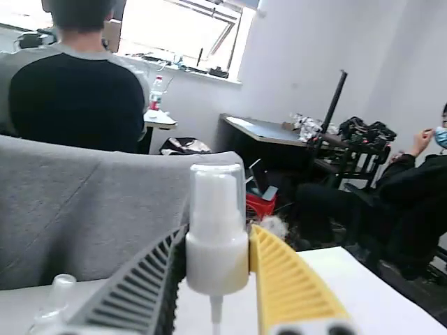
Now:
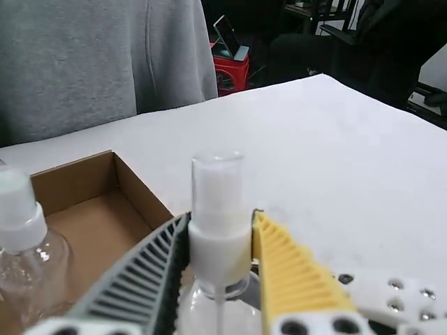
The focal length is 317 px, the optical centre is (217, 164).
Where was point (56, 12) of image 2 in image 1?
[133, 185]
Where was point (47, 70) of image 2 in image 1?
[114, 225]
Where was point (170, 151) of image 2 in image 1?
[196, 316]
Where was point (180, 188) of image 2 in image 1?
out of view
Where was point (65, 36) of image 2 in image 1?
[134, 201]
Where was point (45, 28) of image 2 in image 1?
[121, 195]
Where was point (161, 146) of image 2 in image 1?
[189, 308]
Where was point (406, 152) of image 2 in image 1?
out of view
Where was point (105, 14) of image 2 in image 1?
[168, 188]
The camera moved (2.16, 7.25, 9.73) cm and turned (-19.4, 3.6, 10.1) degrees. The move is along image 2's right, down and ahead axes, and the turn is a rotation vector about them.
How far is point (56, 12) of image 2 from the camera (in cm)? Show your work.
Same point in image 1: (133, 185)
Lens distortion: small
Without the rotation = (133, 185) rotated by (19.4, -3.6, -10.1) degrees = (104, 93)
Shift in y = 93 − 12 = 81 px
Pixels from centre = 93 − 164 = -71 px
Depth = (focal length × move down − pixels from centre × move ahead) ÷ shift = (317 × 7.25 − (-71) × 9.73) ÷ 81 = (2298.25 − (-690.83)) ÷ 81 = 2989.08 ÷ 81 = 36.9 cm
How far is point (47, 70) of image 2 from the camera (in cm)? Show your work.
Same point in image 1: (114, 225)
Lens distortion: small
Without the rotation = (114, 225) rotated by (19.4, -3.6, -10.1) degrees = (96, 136)
Shift in y = 136 − 70 = 66 px
Pixels from centre = 136 − 164 = -28 px
Depth = (focal length × move down − pixels from centre × move ahead) ÷ shift = (317 × 7.25 − (-28) × 9.73) ÷ 66 = (2298.25 − (-272.44)) ÷ 66 = 2570.69 ÷ 66 = 38.9 cm
